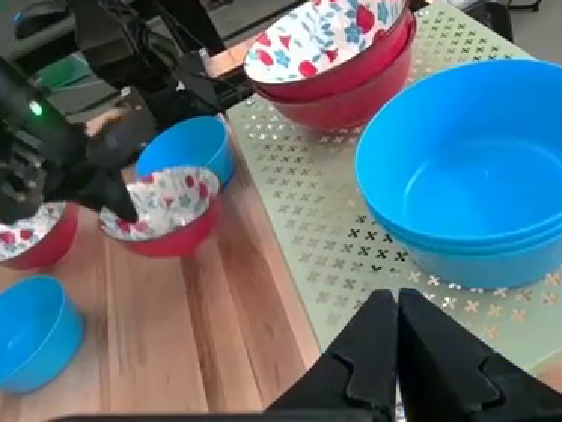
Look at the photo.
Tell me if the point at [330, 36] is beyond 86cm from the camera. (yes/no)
no
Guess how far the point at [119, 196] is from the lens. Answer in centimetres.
Its depth is about 50.2cm.
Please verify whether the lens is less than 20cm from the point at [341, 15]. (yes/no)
no
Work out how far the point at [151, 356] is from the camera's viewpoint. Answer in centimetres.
Maybe 47.6cm.
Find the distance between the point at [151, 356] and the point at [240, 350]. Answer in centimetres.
Just about 9.5cm.
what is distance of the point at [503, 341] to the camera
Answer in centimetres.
Close to 20.7cm.
